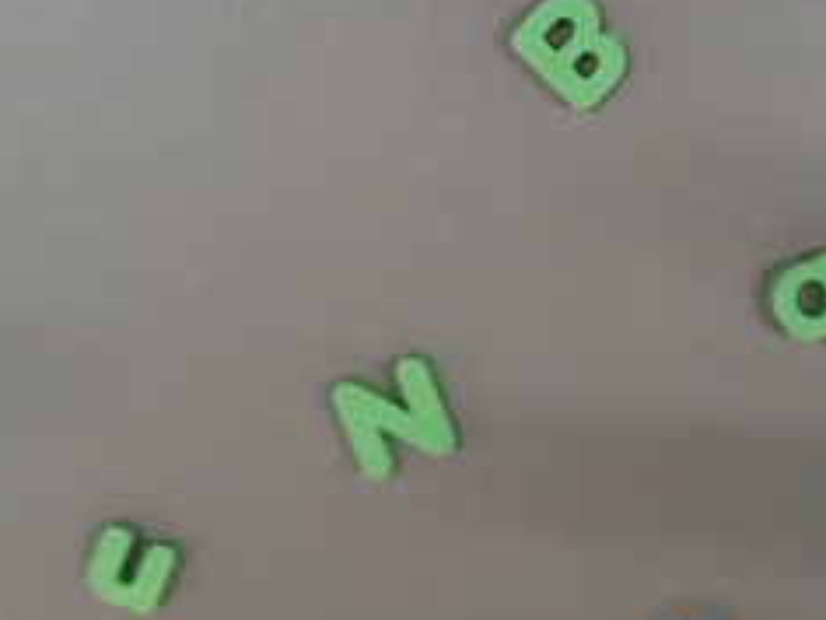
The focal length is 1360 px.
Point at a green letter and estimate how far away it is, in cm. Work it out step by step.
Location: (561, 40)
Edge pixels: (533, 8), (615, 84)
Size in pixels = √((615 - 533)² + (84 - 8)²) = 112 px
Real size ≈ 3.2 cm
Distance = focal length × real size / size in pixels = 1360 × 3.2 / 112 = 38.9 cm
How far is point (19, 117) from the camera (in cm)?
39.9
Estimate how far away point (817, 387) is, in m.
0.417
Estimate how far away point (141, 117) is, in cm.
40.0
